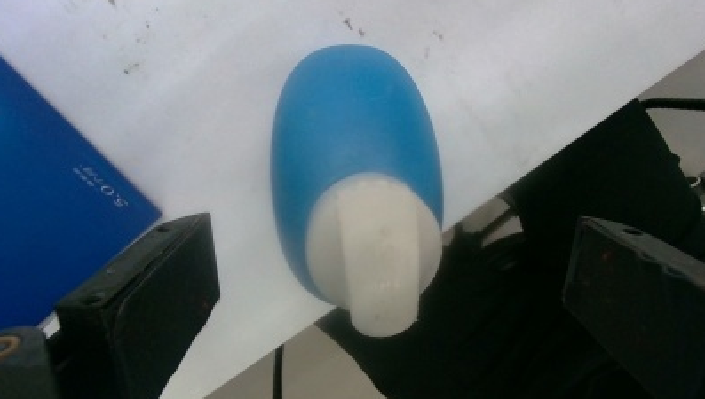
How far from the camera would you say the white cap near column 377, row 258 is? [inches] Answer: 3.4 inches
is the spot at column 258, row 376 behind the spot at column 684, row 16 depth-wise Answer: yes
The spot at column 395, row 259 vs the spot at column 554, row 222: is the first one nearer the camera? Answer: yes
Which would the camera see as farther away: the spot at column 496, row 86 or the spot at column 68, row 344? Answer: the spot at column 496, row 86
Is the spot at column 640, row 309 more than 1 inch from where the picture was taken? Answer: yes
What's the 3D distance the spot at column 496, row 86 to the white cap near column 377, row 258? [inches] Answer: 10.0 inches
